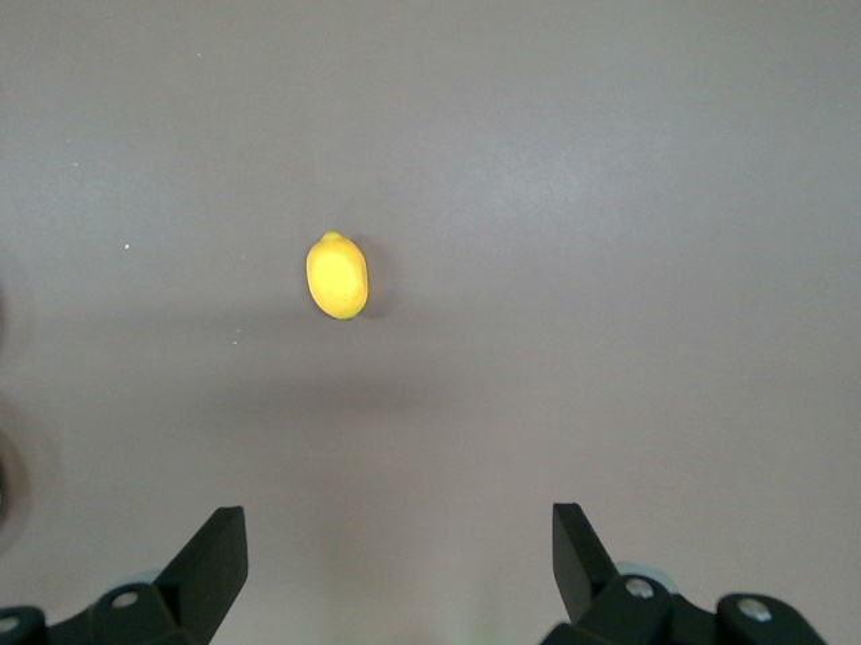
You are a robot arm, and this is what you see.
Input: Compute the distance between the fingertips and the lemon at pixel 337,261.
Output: About 15.2 in.
